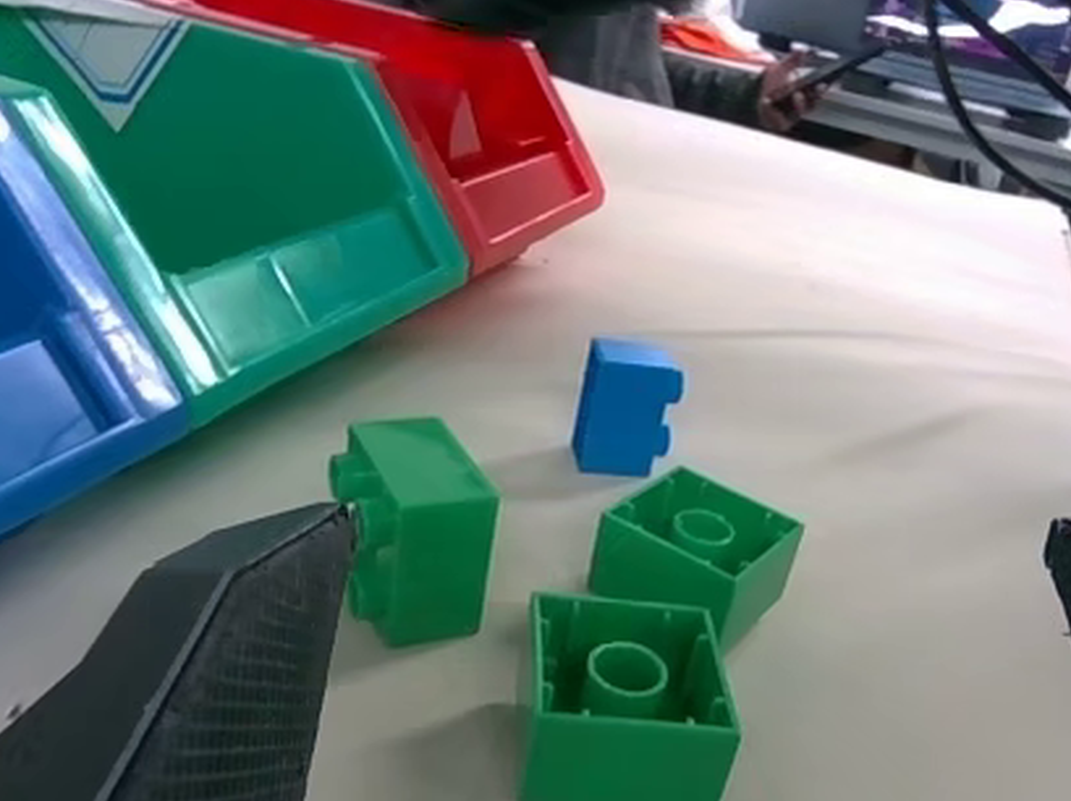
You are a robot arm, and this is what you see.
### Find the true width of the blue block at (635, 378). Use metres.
Maybe 0.022 metres.

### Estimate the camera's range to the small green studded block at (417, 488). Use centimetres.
The camera is 18.5 centimetres from the small green studded block at (417, 488).

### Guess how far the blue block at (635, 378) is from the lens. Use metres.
It's 0.258 metres away.

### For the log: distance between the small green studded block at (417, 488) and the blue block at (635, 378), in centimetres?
Estimated: 8.7 centimetres.

